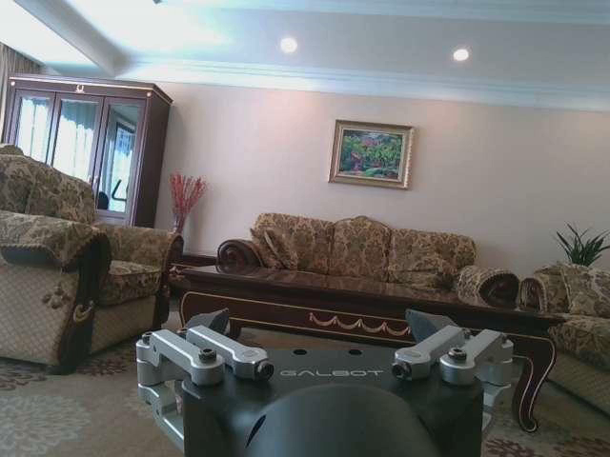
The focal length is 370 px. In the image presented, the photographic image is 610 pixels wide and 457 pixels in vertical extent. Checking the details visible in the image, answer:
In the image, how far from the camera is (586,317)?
2081mm

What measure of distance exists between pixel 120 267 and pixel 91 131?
2323 mm

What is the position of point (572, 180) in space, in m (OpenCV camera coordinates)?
(2.612, -0.484, 3.548)

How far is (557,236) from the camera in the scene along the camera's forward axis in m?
3.530

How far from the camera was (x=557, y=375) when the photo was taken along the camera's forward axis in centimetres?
214.9

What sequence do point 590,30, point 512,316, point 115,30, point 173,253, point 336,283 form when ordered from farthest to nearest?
point 115,30, point 590,30, point 173,253, point 336,283, point 512,316

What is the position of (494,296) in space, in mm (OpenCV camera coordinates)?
(1412, 482, 2702)

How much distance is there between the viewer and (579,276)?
229.2cm

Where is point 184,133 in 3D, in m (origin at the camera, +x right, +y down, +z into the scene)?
(-1.242, -1.039, 3.982)

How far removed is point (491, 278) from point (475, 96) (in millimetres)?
1997

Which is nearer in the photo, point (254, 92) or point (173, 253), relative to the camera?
point (173, 253)

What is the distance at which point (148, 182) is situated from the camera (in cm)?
373.9

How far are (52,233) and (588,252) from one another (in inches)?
153.49

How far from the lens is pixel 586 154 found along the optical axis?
3550 millimetres

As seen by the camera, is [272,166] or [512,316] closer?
[512,316]

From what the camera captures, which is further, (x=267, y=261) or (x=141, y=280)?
(x=267, y=261)

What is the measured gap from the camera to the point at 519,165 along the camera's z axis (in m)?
3.612

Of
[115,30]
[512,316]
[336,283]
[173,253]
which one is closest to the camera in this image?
[512,316]

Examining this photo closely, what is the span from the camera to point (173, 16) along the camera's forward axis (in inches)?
126.86

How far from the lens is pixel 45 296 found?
146.2 cm

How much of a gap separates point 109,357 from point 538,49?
151.51 inches

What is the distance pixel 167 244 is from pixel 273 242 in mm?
874

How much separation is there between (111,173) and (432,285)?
318.2 centimetres
